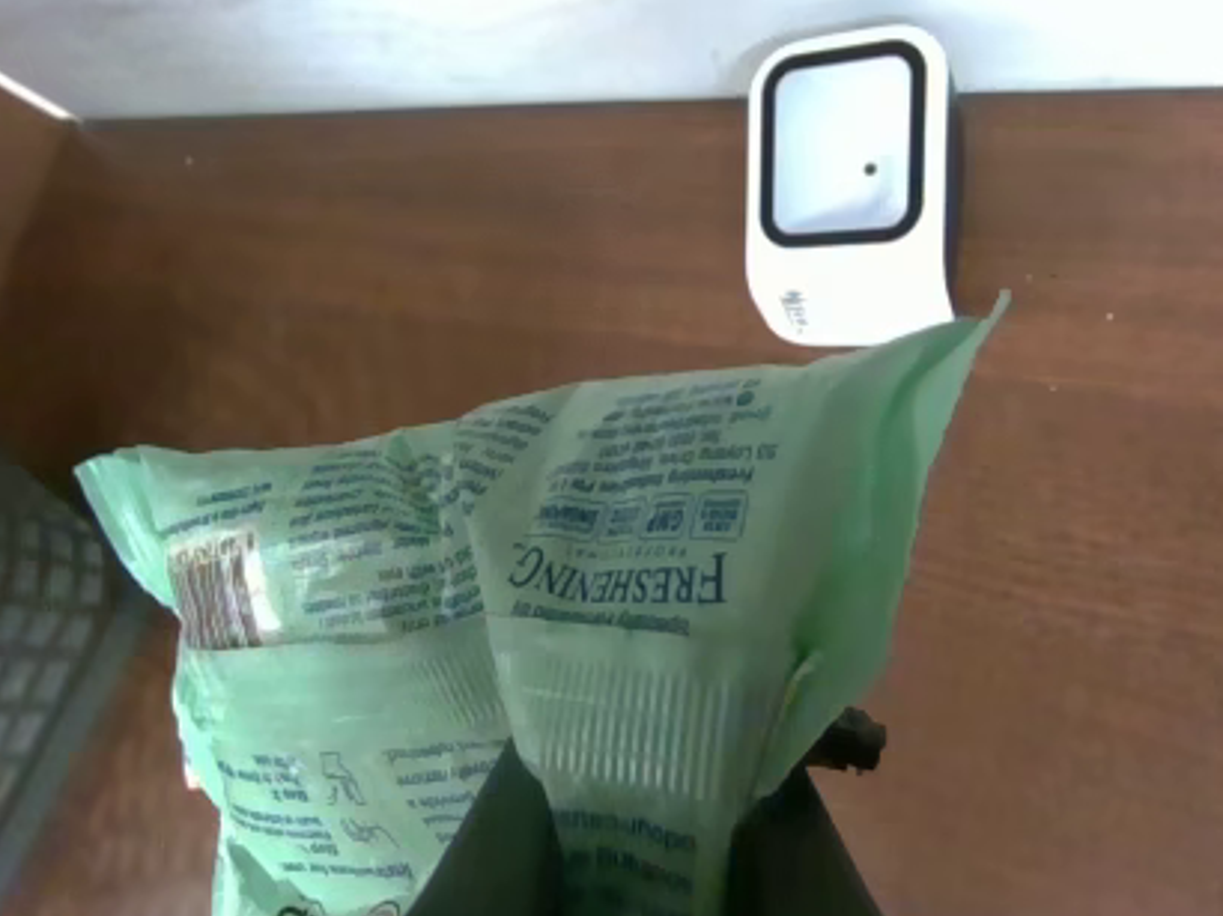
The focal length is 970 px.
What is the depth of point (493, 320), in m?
0.593
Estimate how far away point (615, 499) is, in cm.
8.5
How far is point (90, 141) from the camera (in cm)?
89.3
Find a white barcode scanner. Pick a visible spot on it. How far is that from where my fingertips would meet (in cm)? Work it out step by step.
Where the fingertips would meet: pixel (630, 783), depth ≈ 9.5 cm
White barcode scanner: pixel (851, 96), depth ≈ 42.0 cm
Ahead = object depth - fingertip depth = 42.0 - 9.5 = 32.5 cm
Right of the fingertips ≈ 9.5 cm
Down from the fingertips ≈ -17.8 cm
Distance = √(ahead² + right² + down²) = √(32.5² + 9.5² + (-17.8)²) = 38.3 cm
